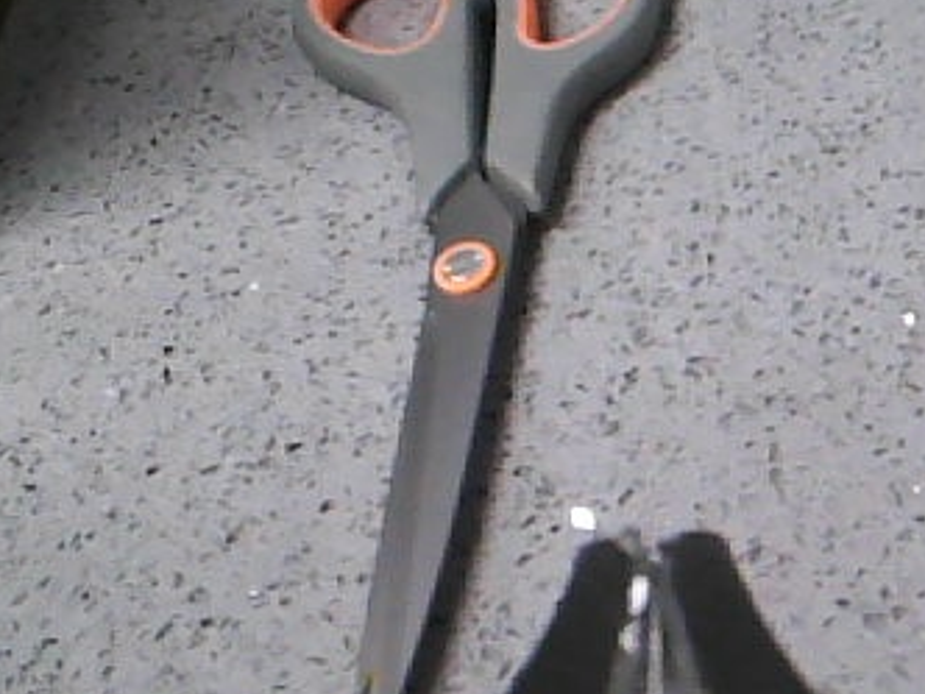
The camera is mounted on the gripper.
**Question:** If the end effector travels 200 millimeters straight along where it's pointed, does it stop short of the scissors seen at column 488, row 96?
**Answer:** No.

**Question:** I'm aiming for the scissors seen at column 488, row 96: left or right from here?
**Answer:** Left.

